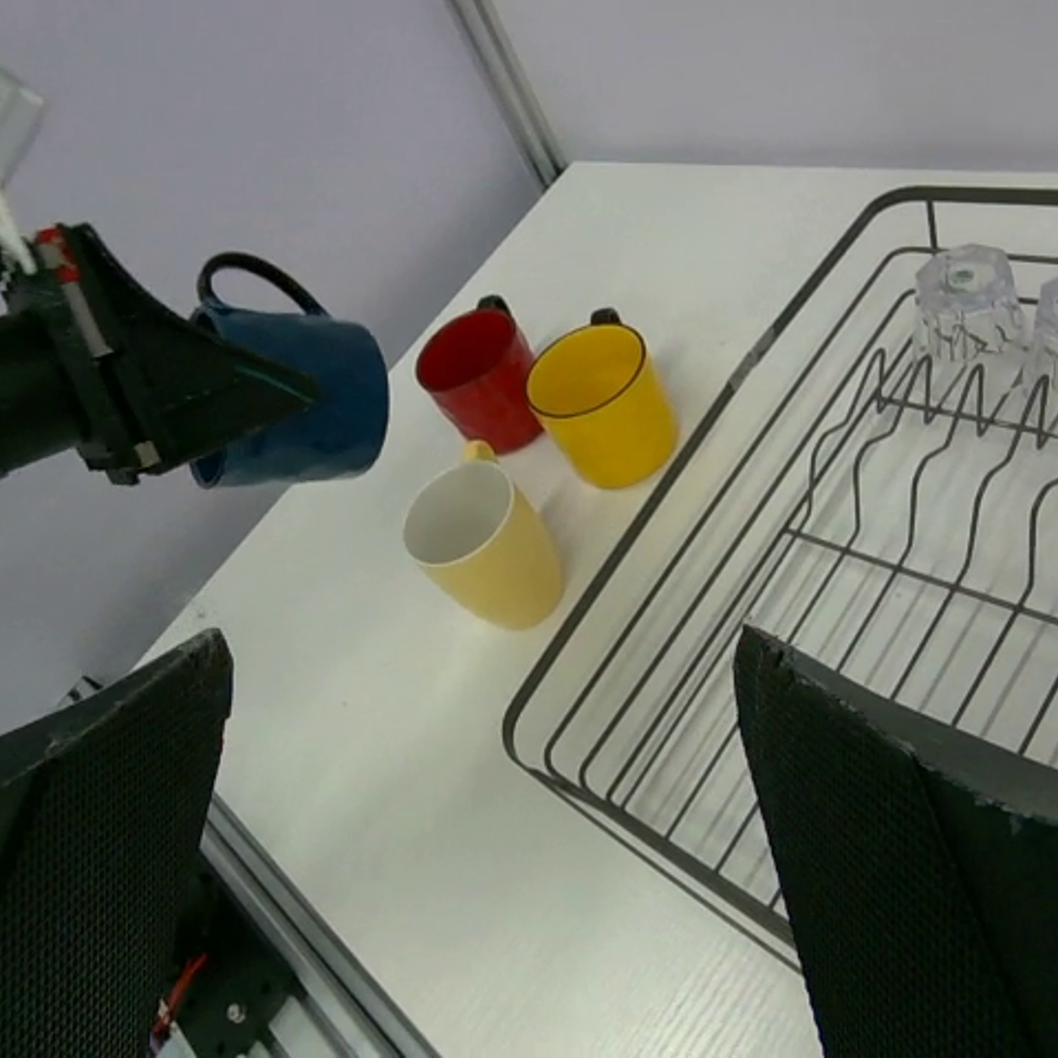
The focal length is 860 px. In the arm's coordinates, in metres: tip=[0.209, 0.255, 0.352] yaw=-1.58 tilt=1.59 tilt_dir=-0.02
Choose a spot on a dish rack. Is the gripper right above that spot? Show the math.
Dish rack: at (970, 538)
Spot straight below the gripper: (836, 1032)
Gap right in the picture: about 0.135 m
Gap up in the picture: about 0.222 m
Picture right, in the arm's axes = (cos(yaw), sin(yaw)) = (cos(-1.58), sin(-1.58)) = (-0.009, -1.000)
Picture up, in the arm's axes = (-sin(yaw), cos(yaw)) = (1.000, -0.009)
Move = gap right * picture right + gap up * picture up = 0.135 * (-0.009, -1.000) + 0.222 * (1.000, -0.009) = (0.221, -0.137) m
Target = tip + move = (0.209, 0.255) + (0.221, -0.137) = (0.430, 0.118) m
Length of the move = sqrt(0.221^2 + (-0.137)^2) = 0.260 m
Lined up (within 0.02 m)? 0.260 >= 0.02, so no
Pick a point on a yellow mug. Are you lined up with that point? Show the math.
Yellow mug: at (486, 571)
Spot straight below the gripper: (836, 1032)
Gap right in the picture: about -0.126 m
Gap up in the picture: about 0.247 m
Picture right, in the arm's axes = (cos(yaw), sin(yaw)) = (cos(-1.58), sin(-1.58)) = (-0.009, -1.000)
Picture up, in the arm's axes = (-sin(yaw), cos(yaw)) = (1.000, -0.009)
Move = gap right * picture right + gap up * picture up = -0.126 * (-0.009, -1.000) + 0.247 * (1.000, -0.009) = (0.248, 0.124) m
Target = tip + move = (0.209, 0.255) + (0.248, 0.124) = (0.457, 0.379) m
Length of the move = sqrt(0.248^2 + 0.124^2) = 0.277 m
Lined up (within 0.02 m)? 0.277 >= 0.02, so no
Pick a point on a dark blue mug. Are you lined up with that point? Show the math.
Dark blue mug: at (333, 439)
Spot straight below the gripper: (836, 1032)
Gap right in the picture: about -0.134 m
Gap up in the picture: about 0.229 m
Picture right, in the arm's axes = (cos(yaw), sin(yaw)) = (cos(-1.58), sin(-1.58)) = (-0.009, -1.000)
Picture up, in the arm's axes = (-sin(yaw), cos(yaw)) = (1.000, -0.009)
Move = gap right * picture right + gap up * picture up = -0.134 * (-0.009, -1.000) + 0.229 * (1.000, -0.009) = (0.230, 0.132) m
Target = tip + move = (0.209, 0.255) + (0.230, 0.132) = (0.439, 0.387) m
Length of the move = sqrt(0.230^2 + 0.132^2) = 0.265 m
Lined up (within 0.02 m)? 0.265 >= 0.02, so no
